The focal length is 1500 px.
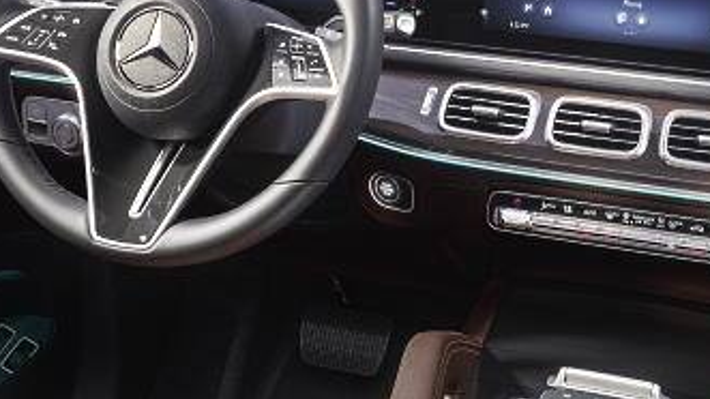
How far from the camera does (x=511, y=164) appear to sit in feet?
6.61

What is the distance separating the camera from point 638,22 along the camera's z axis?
77.7 inches

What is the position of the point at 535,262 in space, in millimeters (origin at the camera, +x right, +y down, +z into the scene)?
(260, 91, 2175)

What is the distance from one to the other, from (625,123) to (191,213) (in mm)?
603

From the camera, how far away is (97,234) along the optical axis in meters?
1.70

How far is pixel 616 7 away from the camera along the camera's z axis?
1981 mm

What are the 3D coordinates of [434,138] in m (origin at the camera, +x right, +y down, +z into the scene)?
(0.11, -0.08, 2.06)

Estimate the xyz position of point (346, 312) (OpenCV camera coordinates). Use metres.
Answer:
(-0.01, 0.19, 2.58)

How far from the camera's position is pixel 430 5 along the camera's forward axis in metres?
2.09

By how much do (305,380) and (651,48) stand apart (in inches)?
37.3

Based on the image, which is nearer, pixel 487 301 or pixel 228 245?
pixel 228 245

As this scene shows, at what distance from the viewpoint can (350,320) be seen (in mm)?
2576

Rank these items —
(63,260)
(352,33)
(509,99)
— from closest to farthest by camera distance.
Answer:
(352,33) < (509,99) < (63,260)

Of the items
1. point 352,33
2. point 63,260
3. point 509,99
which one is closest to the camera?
point 352,33

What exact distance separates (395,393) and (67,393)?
938mm

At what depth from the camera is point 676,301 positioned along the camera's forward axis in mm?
2121

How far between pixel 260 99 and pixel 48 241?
97 cm

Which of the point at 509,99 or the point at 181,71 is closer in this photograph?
the point at 181,71

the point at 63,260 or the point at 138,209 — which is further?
the point at 63,260

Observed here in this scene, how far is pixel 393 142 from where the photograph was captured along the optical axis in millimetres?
2082

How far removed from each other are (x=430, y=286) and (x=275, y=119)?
2.21ft

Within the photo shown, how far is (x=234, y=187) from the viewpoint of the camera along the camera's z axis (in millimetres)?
1877

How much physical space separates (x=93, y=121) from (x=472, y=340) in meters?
0.62
